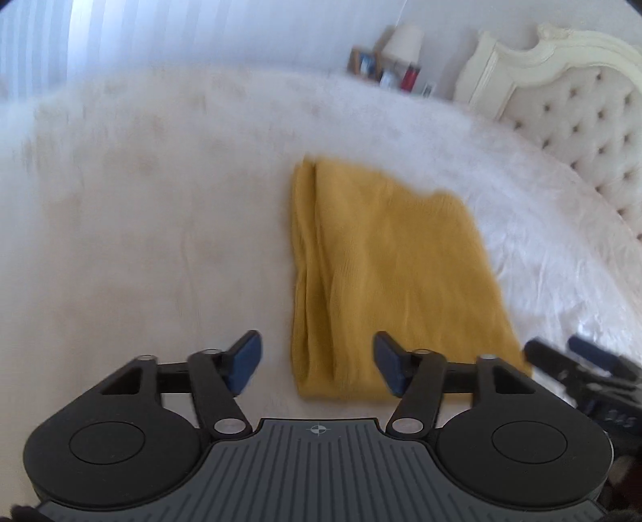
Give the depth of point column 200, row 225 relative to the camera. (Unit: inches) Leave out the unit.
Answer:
8.5
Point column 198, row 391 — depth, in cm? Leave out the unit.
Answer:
7.1
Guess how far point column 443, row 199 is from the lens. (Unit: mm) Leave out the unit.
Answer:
307
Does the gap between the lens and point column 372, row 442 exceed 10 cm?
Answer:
no
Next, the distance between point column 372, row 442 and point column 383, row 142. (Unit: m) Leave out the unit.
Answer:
0.477
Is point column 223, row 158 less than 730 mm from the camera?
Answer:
yes
